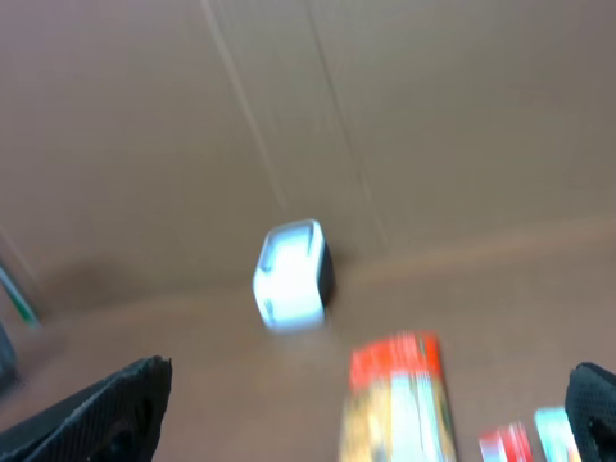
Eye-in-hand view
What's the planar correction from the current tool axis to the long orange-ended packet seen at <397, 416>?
1.9cm right / 18.2cm down
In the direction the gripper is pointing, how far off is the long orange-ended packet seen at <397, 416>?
15.0cm
